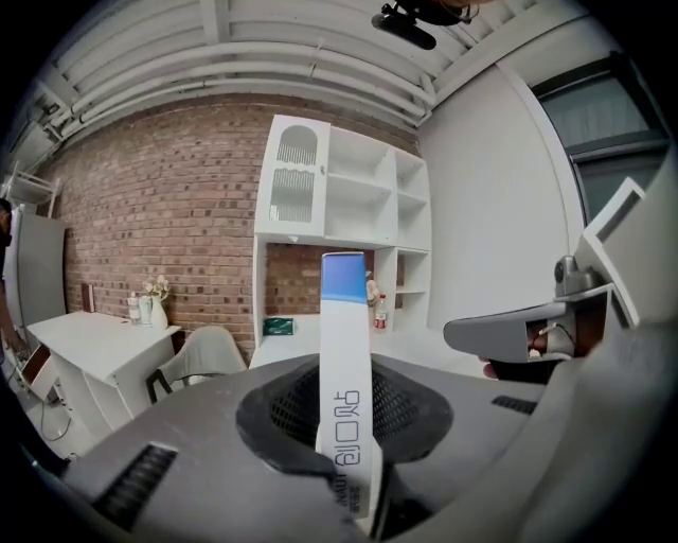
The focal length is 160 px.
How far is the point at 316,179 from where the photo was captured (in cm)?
68.4

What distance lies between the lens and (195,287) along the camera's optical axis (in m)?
0.779

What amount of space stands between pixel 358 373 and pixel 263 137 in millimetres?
1383

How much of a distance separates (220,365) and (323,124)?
56.57 inches

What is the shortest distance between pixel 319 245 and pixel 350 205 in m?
0.341

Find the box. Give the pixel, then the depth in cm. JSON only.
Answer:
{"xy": [345, 392], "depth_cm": 6.2}

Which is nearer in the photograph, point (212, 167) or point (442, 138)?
point (212, 167)

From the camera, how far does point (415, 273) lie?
1.045m

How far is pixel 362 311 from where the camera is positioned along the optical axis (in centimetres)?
7.4

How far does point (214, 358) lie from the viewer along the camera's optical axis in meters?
0.691

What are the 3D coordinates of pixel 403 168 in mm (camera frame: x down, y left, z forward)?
(-772, -488, 1015)

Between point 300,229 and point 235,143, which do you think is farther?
point 235,143

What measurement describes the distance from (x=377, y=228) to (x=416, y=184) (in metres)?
0.478

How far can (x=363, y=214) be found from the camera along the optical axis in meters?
1.048

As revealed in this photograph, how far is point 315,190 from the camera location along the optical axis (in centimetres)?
68.3

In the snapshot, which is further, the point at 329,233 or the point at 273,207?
the point at 329,233

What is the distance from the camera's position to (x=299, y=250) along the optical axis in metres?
0.986

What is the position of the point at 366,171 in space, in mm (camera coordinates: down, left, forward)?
(-734, -207, 1042)
